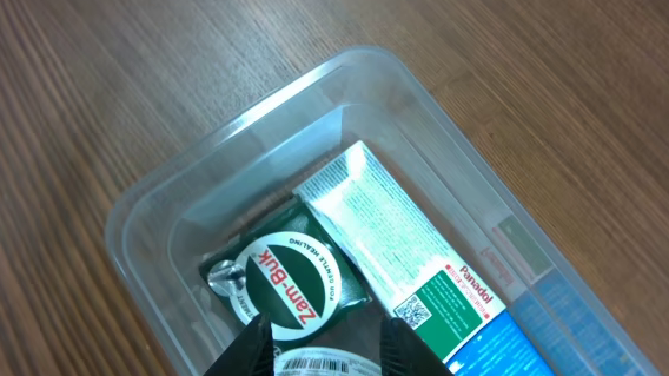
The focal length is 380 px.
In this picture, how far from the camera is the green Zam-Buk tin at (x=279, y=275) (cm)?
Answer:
It's 19.0 centimeters away.
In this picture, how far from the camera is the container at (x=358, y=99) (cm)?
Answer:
It's 26.0 centimeters away.
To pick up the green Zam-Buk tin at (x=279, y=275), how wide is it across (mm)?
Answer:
Close to 60 millimeters.
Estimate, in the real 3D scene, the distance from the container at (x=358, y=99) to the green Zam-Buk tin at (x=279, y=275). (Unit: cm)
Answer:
About 13.3 centimeters, straight-line.
